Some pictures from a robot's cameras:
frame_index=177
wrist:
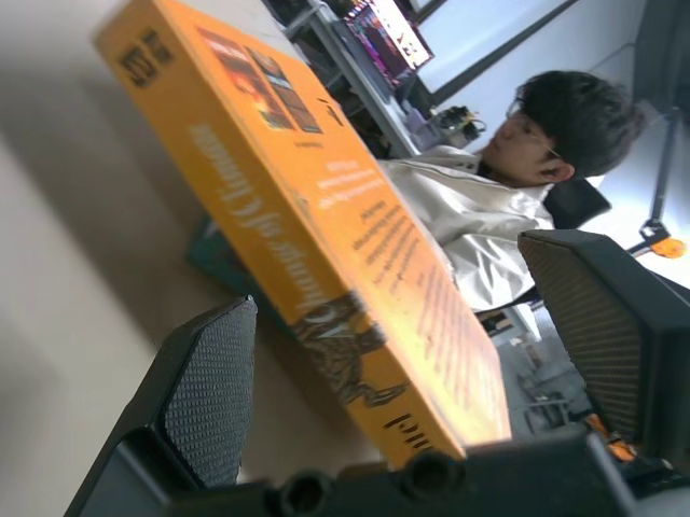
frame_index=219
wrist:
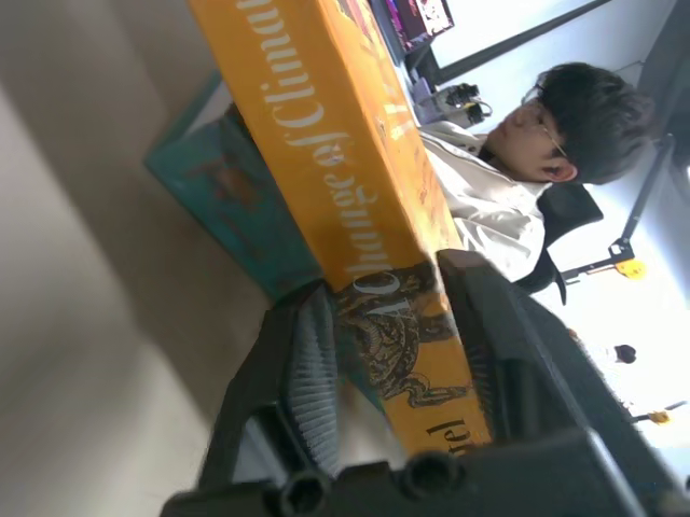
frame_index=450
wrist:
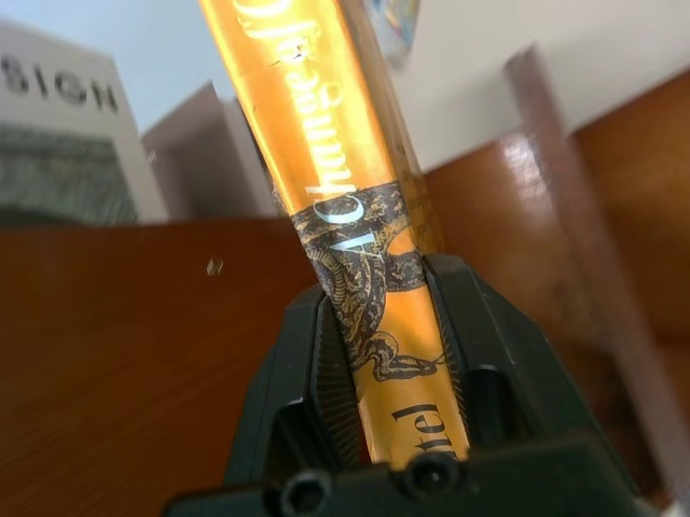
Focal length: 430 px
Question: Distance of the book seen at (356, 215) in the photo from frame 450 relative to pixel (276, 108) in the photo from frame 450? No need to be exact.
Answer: Approx. 1 inch.

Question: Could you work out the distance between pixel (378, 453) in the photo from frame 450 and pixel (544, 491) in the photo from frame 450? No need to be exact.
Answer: Approx. 2 inches.

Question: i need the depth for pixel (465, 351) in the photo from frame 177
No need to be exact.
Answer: Approx. 9 inches.

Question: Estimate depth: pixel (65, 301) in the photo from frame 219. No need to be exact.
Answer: Approx. 4 inches.

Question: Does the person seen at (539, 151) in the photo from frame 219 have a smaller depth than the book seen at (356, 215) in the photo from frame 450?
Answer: Nope.

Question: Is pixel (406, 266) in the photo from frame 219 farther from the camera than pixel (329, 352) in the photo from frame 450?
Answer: Yep.

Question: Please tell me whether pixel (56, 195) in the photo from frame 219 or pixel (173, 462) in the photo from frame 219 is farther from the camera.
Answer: Pixel (173, 462) in the photo from frame 219.

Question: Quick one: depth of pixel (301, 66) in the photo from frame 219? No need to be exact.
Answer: Approx. 3 inches.

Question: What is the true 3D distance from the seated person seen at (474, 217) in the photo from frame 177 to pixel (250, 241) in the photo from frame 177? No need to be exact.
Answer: Approx. 29 inches.

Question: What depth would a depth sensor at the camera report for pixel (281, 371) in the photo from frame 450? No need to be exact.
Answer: Approx. 3 inches.

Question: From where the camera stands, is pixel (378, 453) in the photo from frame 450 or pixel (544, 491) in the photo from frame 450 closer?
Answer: Pixel (544, 491) in the photo from frame 450.

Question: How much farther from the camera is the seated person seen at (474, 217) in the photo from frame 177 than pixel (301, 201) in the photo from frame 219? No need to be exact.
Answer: 29 inches.

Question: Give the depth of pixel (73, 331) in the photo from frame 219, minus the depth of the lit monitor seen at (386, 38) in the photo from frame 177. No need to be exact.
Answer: -50 inches.

